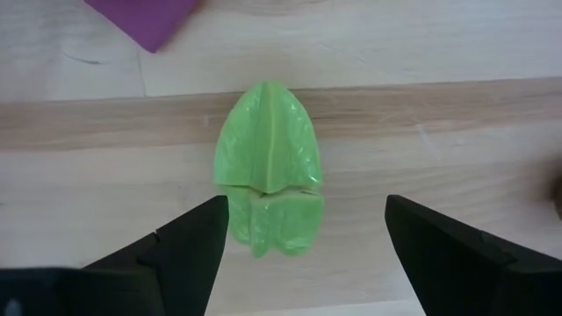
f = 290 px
**I'd like the distance from the camera to point (138, 190). (in cm)**
About 15cm.

**I'd like the distance from the camera to point (476, 289). (in cm)**
About 6cm.

**I'd like the distance from the camera to point (200, 301). (in cm)**
About 8cm.

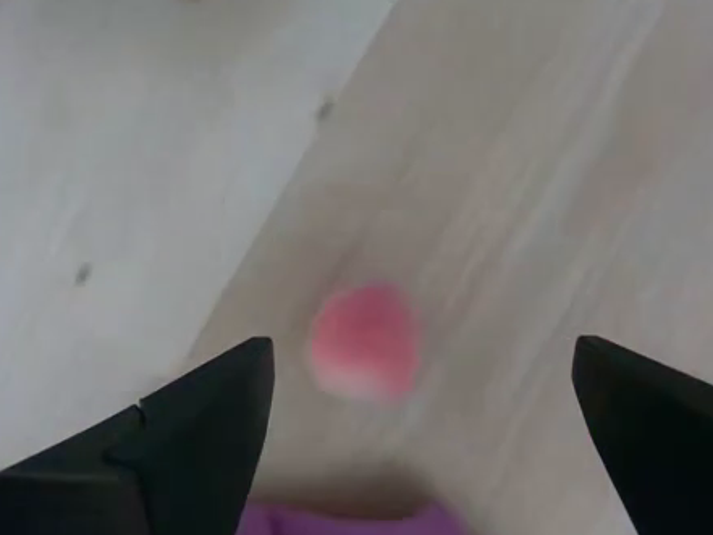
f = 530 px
**I'd like the distance from the camera to point (615, 451). (in cm)**
About 9cm.

**I'd like the distance from the camera to point (359, 406). (in cm)**
About 16cm.

**I'd like the distance from the camera to point (353, 222). (in cm)**
About 16cm.

